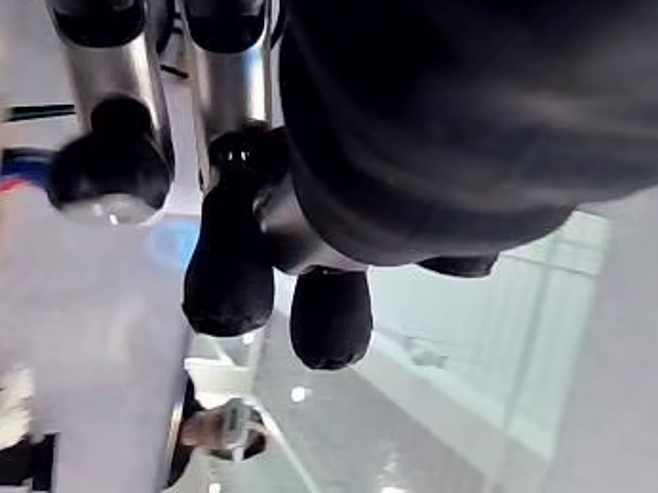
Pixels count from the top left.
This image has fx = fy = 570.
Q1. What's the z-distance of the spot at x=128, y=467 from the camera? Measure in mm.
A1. approximately 619 mm

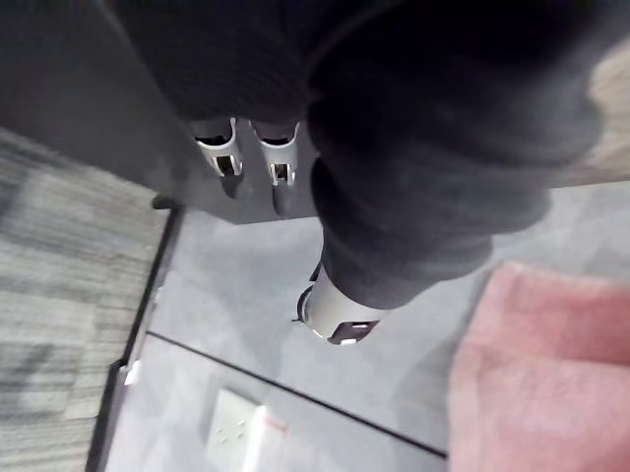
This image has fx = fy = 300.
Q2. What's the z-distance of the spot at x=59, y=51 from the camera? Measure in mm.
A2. approximately 181 mm

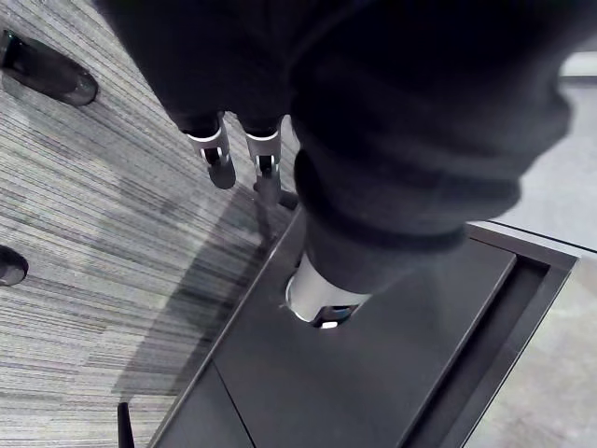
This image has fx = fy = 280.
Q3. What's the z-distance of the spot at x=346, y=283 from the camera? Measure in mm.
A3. approximately 107 mm

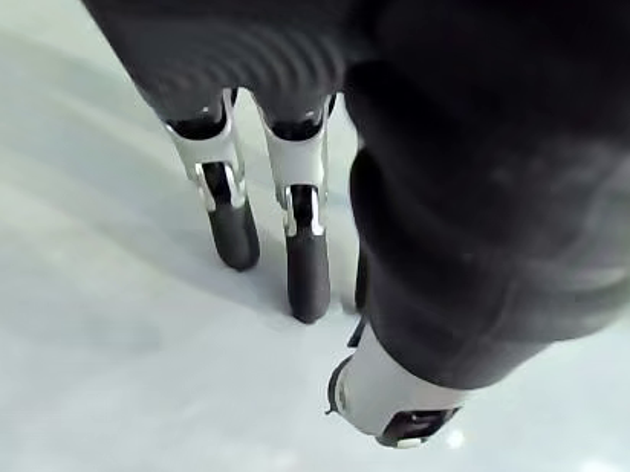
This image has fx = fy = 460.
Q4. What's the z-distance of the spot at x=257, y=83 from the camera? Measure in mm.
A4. approximately 88 mm

